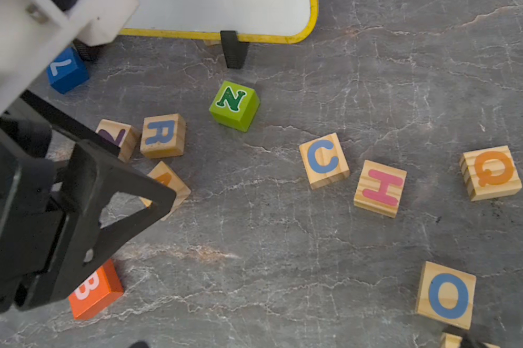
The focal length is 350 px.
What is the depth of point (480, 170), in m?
0.239
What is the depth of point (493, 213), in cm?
24.1
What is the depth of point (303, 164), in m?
0.273
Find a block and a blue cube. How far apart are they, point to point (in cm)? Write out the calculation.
Block: pixel (491, 180), depth ≈ 23.5 cm
Blue cube: pixel (67, 71), depth ≈ 31.9 cm
Difference in the image plane ≈ 34.9 cm
Depth difference = 31.9 - 23.5 = 8.4 cm
Straight-line distance = √(difference in the image plane² + depth difference²) = √(34.9² + 8.4²) = 35.9 cm
